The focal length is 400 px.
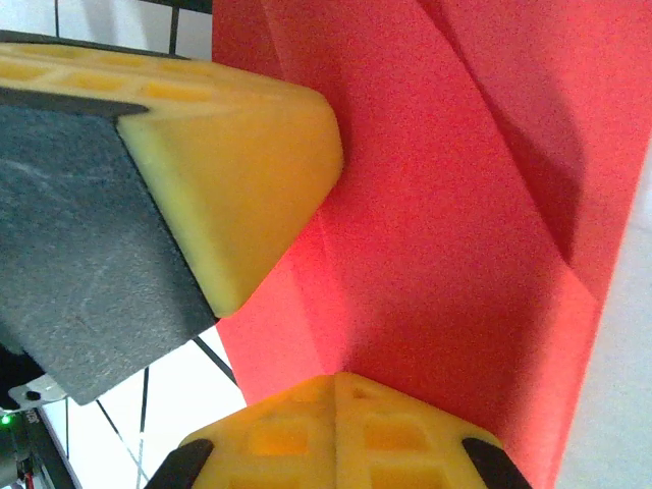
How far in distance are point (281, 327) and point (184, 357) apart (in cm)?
5.9

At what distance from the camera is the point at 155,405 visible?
0.169 metres

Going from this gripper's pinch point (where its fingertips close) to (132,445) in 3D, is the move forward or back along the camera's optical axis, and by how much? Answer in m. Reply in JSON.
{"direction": "forward", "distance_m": 0.101}

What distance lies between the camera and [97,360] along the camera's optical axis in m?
0.066

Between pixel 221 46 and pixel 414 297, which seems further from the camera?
pixel 221 46

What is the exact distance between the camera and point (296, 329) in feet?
0.331

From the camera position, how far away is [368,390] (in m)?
0.081

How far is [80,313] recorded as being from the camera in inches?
2.38

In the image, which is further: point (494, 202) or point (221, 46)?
point (221, 46)

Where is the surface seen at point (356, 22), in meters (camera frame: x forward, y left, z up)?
(0.070, -0.005, 0.039)

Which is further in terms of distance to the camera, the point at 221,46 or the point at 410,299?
the point at 221,46

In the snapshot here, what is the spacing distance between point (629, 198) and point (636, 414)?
3.1cm

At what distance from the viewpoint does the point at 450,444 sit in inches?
2.42

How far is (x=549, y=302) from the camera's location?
0.201 feet

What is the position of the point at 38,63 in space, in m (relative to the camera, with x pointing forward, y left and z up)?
(0.063, 0.046, 0.030)

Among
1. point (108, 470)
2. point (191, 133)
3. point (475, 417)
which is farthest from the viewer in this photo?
point (108, 470)

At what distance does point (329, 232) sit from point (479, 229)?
0.031 m

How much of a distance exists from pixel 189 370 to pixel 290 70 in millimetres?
109

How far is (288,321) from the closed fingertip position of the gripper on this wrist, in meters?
0.022

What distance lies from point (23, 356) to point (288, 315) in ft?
0.180

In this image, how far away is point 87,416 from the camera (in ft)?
0.779

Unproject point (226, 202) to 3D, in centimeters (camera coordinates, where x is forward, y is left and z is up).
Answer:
(5.9, 1.4, 0.7)

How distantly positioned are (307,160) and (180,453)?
0.051 m

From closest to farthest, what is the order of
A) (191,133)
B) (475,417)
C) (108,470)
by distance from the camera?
(191,133)
(475,417)
(108,470)

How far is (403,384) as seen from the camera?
0.266ft

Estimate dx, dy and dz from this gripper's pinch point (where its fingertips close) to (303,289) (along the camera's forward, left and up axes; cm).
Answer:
(0.3, 0.7, 2.5)

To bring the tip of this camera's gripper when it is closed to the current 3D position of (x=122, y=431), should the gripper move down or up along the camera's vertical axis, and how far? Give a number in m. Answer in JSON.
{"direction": "down", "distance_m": 0.058}
